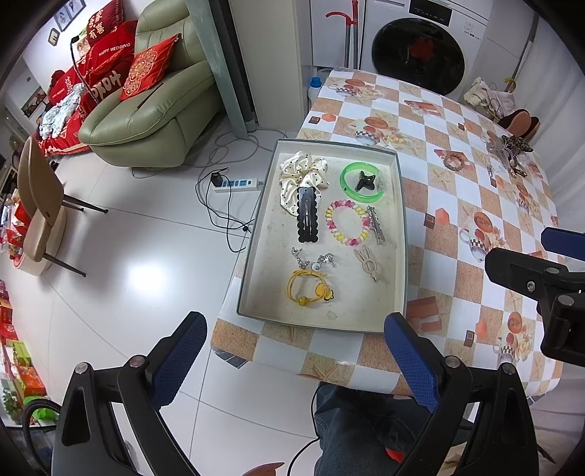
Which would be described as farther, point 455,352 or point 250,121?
point 250,121

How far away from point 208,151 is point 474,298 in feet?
4.45

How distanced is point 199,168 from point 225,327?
109.1 cm

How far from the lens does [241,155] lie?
3.694 feet

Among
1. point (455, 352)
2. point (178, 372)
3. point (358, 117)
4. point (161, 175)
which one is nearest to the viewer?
point (178, 372)

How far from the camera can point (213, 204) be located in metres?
1.03

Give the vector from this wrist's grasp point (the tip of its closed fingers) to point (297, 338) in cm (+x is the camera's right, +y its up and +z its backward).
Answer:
(0.3, -8.0, -14.9)

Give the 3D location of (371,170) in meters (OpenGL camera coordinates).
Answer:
(0.130, 0.137, -0.355)

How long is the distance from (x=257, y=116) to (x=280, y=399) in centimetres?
137.9

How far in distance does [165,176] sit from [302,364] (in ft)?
4.26

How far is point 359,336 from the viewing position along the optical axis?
277 mm

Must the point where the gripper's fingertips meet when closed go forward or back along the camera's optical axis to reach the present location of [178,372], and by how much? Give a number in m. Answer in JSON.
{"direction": "back", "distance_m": 0.056}

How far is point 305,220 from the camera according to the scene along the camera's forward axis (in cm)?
32.3

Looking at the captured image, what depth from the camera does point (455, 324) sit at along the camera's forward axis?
0.27m

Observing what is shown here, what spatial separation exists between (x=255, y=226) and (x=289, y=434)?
85.2 centimetres

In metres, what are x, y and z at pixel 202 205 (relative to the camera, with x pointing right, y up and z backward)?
(-0.458, 0.221, -1.036)

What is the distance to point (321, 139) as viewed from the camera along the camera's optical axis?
0.40 meters

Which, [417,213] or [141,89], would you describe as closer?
[417,213]

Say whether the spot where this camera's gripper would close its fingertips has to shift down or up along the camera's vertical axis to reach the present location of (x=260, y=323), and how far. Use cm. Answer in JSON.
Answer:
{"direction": "down", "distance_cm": 6.4}

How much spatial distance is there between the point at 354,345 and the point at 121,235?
1.33 metres

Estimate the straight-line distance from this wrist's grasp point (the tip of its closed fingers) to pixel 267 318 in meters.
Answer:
0.17

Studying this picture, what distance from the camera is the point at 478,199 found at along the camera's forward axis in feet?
1.10

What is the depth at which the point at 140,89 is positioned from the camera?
30.20 inches

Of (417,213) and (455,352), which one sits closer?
(455,352)

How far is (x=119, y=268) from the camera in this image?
95.9cm

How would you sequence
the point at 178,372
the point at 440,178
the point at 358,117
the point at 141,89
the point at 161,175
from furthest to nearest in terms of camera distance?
the point at 161,175, the point at 141,89, the point at 358,117, the point at 440,178, the point at 178,372

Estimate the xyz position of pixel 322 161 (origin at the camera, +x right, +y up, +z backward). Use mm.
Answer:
(41, 134, -322)
